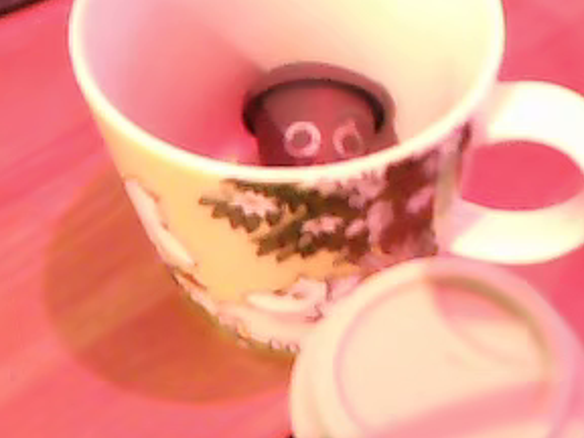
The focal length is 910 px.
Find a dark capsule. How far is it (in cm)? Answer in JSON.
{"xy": [319, 116], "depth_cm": 22.1}
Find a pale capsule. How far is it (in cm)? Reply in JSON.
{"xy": [443, 390], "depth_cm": 10.8}
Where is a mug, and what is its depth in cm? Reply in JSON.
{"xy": [286, 59], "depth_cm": 23.1}
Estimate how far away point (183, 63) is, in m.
0.213
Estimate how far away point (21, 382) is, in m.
0.214
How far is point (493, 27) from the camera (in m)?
0.177
